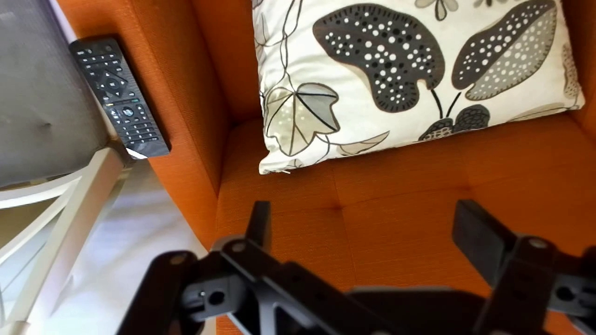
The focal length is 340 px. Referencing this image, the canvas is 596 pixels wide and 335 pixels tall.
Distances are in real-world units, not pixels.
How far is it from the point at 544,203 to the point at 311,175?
308 millimetres

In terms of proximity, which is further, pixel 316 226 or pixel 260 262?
pixel 316 226

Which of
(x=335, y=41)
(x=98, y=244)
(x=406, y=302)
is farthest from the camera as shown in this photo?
(x=98, y=244)

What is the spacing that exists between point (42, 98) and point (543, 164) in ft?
2.723

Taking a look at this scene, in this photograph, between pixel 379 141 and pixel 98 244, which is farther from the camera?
pixel 98 244

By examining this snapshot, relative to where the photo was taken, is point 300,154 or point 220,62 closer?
point 300,154

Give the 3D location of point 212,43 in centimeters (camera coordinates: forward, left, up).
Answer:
(60.3, 15.6, 22.4)

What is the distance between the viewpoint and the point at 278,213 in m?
0.500

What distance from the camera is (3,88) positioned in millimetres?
615

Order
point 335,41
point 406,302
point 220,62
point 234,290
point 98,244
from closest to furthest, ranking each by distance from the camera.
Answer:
1. point 406,302
2. point 234,290
3. point 335,41
4. point 220,62
5. point 98,244

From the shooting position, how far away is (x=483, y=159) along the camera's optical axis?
48.6 cm

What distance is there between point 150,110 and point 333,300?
16.04 inches

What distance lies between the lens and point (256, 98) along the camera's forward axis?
666mm

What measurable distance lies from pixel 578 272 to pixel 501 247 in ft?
0.073

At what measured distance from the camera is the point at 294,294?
0.085m

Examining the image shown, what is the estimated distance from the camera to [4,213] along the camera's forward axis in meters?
0.676

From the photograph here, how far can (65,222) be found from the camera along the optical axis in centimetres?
55.8

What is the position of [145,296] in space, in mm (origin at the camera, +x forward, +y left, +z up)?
(91, 41, -34)

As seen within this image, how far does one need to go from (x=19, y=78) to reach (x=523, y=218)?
2.718 ft

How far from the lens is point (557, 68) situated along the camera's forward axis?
16.43 inches

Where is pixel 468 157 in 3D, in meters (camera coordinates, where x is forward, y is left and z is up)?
(0.492, -0.242, 0.018)

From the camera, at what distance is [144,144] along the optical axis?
17.76 inches

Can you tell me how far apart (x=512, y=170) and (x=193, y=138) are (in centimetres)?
45.0
